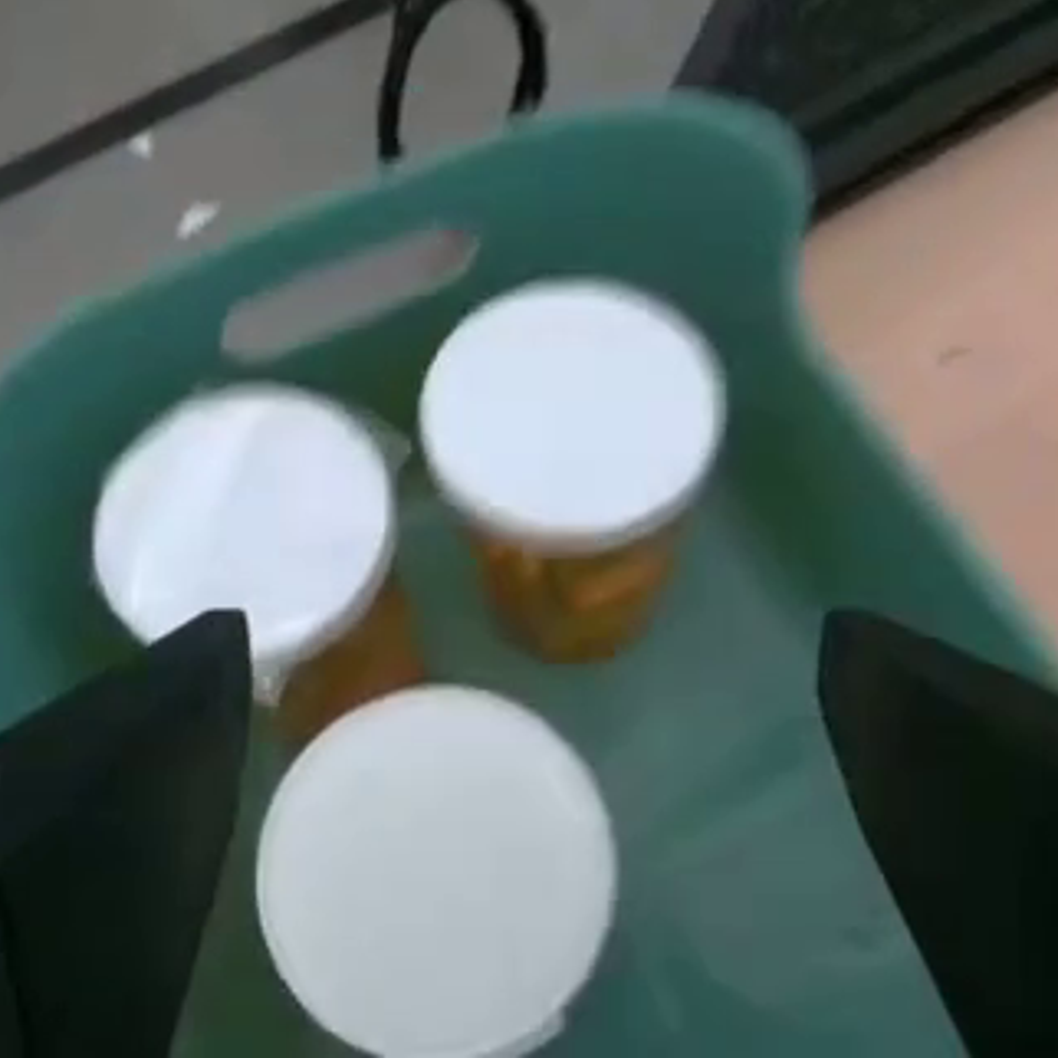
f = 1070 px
Between the round white cap at x=244, y=517 and the teal bin at x=645, y=192, the one closer to the camera is the round white cap.
To grasp the round white cap at x=244, y=517, the gripper must open about 44 mm.
The teal bin at x=645, y=192 and the round white cap at x=244, y=517 sit about 87 mm from each other.
